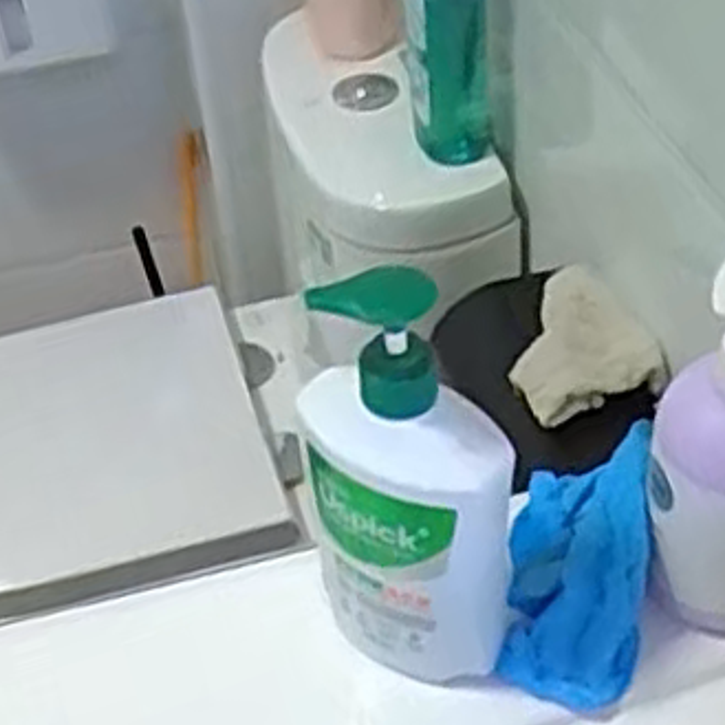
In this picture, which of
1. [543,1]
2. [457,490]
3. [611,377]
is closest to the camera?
[457,490]

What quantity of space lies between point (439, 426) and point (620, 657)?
0.157 meters

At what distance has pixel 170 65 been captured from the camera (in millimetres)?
1525

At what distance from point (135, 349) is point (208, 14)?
1.225 feet

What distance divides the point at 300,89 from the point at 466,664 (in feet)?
2.271

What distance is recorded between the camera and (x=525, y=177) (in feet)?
3.421

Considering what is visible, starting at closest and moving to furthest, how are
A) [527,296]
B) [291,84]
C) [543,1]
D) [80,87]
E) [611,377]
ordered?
[611,377]
[527,296]
[543,1]
[291,84]
[80,87]

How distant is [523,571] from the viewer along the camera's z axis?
598mm

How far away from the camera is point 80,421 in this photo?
1.452 metres

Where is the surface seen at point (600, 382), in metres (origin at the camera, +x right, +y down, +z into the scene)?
(0.149, 0.012, 0.814)

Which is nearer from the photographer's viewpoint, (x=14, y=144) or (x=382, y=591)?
(x=382, y=591)

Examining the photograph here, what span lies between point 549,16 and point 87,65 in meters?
0.619

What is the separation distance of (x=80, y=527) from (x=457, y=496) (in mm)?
1029

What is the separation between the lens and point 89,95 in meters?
1.495

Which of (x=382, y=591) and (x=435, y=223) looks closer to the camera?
(x=382, y=591)

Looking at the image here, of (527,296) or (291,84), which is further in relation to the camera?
(291,84)

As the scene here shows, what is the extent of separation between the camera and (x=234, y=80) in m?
1.457

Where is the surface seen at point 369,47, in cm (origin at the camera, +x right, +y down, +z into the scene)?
(0.6, -28.2, 117.2)

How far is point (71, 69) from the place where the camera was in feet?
4.780

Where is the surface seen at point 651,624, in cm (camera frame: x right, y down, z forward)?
(13.5, 12.3, 60.6)

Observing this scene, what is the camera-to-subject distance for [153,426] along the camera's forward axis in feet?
4.835

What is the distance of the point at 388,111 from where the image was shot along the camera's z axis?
3.663 feet

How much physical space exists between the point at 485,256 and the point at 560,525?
44.4 cm
